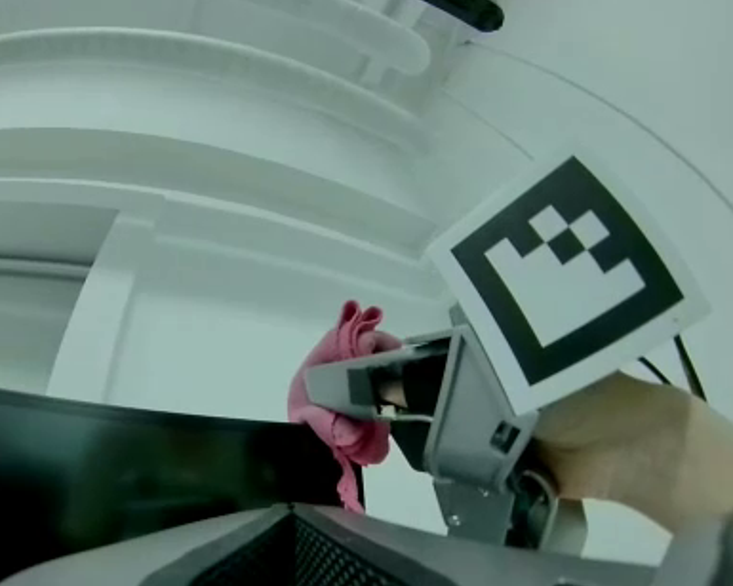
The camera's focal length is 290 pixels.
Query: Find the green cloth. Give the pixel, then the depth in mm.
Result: green cloth not found
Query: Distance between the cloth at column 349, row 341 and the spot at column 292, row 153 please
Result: 867 mm
